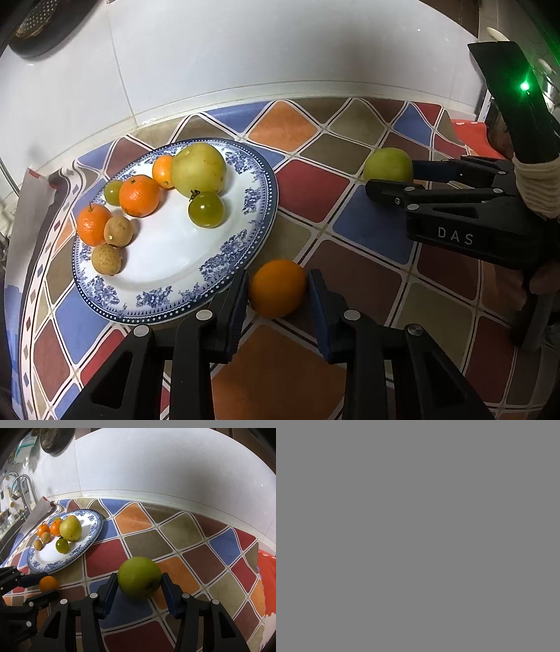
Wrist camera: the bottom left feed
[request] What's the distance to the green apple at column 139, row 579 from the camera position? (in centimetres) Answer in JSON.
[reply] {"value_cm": 9.6}
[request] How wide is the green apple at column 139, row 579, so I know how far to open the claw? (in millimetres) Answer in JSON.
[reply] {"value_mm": 47}
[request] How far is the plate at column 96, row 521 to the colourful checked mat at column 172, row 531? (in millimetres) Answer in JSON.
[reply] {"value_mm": 164}
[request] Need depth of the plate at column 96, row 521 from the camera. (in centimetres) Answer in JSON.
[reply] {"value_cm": 22.0}
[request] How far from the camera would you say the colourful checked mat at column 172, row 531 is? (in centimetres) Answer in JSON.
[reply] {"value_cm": 20.4}
